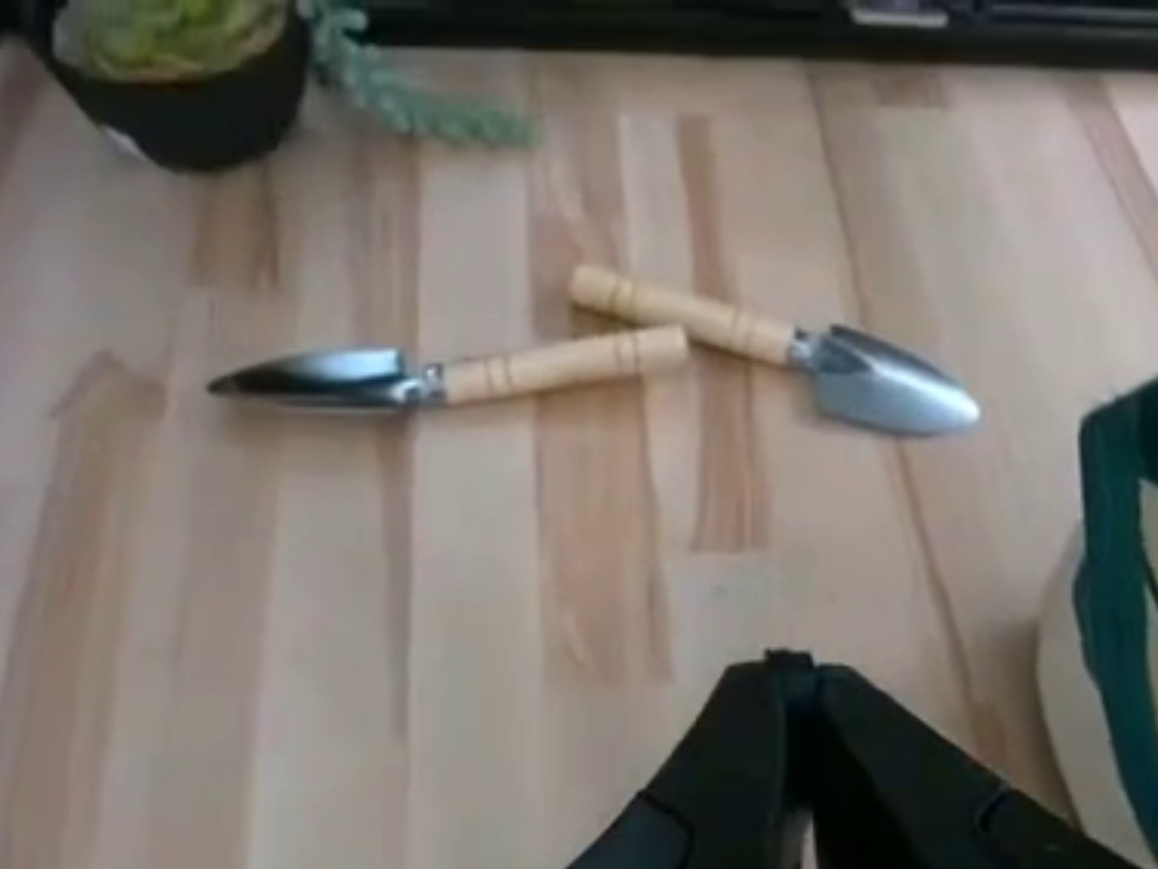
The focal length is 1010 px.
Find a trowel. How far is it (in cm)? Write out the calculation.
Location: (882, 389)
Opposite edges: (570, 283), (976, 418)
Apparent span = √((976 − 570)² + (418 − 283)²) = 428 px
True span ≈ 17.2 cm
Distance = focal length × true span / apparent span = 1010 × 17.2 / 428 = 40.6 cm
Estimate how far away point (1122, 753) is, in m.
0.235
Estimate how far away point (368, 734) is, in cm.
31.6
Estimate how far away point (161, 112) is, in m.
0.378
